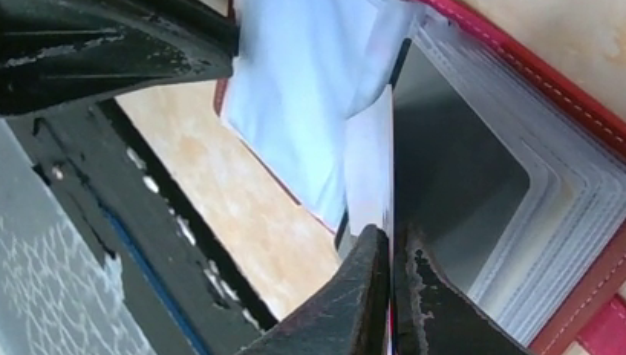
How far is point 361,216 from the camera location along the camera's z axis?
0.626ft

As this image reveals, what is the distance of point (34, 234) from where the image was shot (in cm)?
52.3

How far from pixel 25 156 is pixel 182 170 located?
0.669ft

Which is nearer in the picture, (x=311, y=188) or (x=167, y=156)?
(x=311, y=188)

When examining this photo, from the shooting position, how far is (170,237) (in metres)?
0.357

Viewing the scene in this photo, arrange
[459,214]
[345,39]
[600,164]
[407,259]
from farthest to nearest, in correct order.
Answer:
[345,39] > [459,214] > [600,164] > [407,259]

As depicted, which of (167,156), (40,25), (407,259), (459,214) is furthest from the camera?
(167,156)

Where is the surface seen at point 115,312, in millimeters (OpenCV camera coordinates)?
(-123, 85, 447)

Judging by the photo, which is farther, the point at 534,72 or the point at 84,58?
the point at 84,58

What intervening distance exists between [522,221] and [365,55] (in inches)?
2.57

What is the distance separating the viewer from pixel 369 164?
0.609ft

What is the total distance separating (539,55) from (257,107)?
0.110 metres

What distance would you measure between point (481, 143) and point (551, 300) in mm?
46

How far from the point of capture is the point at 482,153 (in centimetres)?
15.2

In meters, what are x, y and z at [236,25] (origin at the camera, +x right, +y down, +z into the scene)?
(-0.025, -0.052, 0.230)

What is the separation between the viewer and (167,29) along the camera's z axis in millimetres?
215

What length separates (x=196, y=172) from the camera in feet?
1.023

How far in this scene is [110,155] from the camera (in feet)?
1.227

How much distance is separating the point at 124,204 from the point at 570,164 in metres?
0.291

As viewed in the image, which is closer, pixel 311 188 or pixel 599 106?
pixel 599 106

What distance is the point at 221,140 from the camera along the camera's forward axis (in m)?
0.284

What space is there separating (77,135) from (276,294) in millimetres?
171

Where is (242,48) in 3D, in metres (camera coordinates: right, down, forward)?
(-0.023, -0.044, 0.229)
